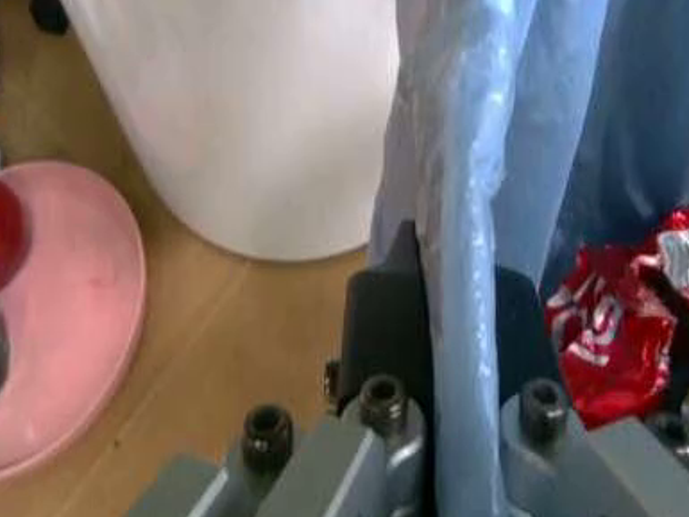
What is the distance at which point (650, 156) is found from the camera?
223 mm

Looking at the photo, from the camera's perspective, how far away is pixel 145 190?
1.777 ft

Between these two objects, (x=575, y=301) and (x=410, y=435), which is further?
(x=575, y=301)

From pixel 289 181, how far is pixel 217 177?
5.5 cm

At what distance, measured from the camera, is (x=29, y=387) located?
0.473 metres

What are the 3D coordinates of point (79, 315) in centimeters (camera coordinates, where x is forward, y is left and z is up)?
(49.1, 21.9, -3.6)

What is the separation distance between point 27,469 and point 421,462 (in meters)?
0.448

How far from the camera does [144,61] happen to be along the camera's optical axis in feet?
1.194

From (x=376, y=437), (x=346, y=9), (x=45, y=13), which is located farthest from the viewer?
(x=45, y=13)

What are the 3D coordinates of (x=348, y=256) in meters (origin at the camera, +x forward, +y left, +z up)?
(0.516, -0.004, 0.001)

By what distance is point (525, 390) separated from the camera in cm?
9.0

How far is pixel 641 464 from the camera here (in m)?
0.073

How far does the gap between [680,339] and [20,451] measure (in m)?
0.452

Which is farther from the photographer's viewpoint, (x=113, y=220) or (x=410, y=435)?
(x=113, y=220)

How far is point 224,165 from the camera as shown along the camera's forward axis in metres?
0.418

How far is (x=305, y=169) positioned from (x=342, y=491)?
1.140 ft

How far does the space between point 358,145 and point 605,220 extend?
19.7 centimetres

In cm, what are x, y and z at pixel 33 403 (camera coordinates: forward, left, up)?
(46.7, 24.4, -8.6)

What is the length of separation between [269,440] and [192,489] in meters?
0.013

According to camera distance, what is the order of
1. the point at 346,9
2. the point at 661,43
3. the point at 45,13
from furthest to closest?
the point at 45,13 > the point at 346,9 > the point at 661,43

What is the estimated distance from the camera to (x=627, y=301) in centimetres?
22.5

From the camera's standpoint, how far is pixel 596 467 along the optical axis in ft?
0.246

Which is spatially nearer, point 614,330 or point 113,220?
point 614,330
